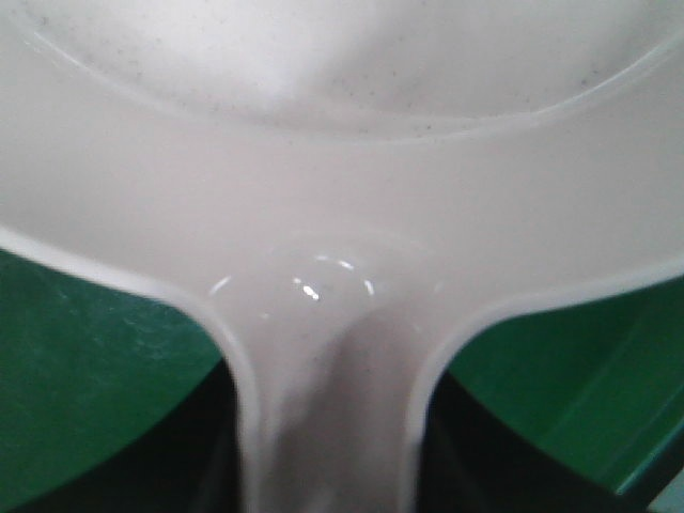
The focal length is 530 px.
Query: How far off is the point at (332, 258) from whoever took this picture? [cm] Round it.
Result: Maybe 11 cm.
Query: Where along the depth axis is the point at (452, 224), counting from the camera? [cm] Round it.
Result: Depth: 12 cm.
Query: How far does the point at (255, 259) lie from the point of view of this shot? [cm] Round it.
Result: Approximately 11 cm.
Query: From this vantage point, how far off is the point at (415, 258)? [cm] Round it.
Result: Depth: 11 cm.
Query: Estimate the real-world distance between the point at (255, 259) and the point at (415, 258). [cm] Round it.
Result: Approximately 3 cm.
